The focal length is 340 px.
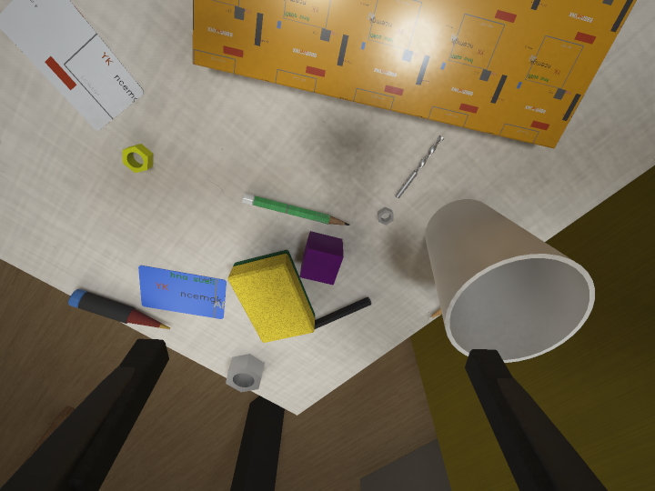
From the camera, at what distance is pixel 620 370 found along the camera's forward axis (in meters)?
0.516

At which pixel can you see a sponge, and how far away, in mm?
[273, 296], 318 mm

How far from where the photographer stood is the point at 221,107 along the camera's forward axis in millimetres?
258

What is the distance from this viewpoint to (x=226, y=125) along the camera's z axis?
0.264m

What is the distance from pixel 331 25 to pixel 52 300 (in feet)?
6.202

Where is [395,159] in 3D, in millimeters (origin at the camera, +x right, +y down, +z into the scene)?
(56, -70, 277)

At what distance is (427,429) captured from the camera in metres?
2.047

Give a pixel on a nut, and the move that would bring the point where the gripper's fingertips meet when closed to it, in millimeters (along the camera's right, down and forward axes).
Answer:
[388,218], offset (57, -56, 200)

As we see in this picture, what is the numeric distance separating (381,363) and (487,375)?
69.73 inches

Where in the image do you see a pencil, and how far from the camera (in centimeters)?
(290, 209), 29.1 centimeters

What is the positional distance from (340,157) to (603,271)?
619 millimetres

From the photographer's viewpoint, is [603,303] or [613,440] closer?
[613,440]

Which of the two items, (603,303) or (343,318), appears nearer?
(343,318)

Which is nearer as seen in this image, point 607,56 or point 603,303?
point 607,56

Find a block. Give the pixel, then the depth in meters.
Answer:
[322, 258], 0.290 meters

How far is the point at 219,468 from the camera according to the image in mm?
2299

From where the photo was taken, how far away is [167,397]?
1910 mm

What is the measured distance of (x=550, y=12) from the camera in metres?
0.197

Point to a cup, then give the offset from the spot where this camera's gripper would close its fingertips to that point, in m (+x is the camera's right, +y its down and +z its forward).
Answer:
(508, 294), offset (0.149, 0.007, 0.173)

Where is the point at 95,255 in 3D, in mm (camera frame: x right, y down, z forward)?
(-224, 10, 328)

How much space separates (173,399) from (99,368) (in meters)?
0.419

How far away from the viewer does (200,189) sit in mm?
292
